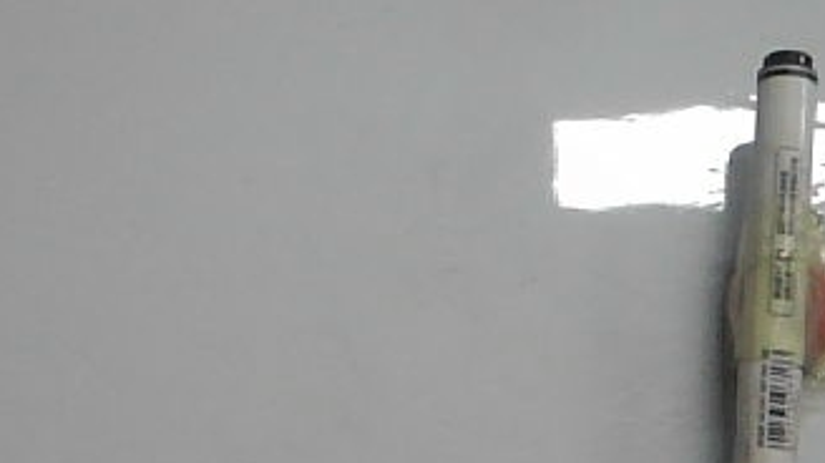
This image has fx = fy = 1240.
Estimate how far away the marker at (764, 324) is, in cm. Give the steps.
Physical size ≈ 1.8 cm
Edge pixels: (733, 323), (804, 326)
Apparent size = √((804 − 733)² + (326 − 323)²) = 71 px
Depth = focal length × physical size ÷ apparent size = 1240 × 1.8 ÷ 71 = 31.4 cm
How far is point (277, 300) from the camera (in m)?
0.343
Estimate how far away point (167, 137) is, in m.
0.361
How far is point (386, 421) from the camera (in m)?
0.330
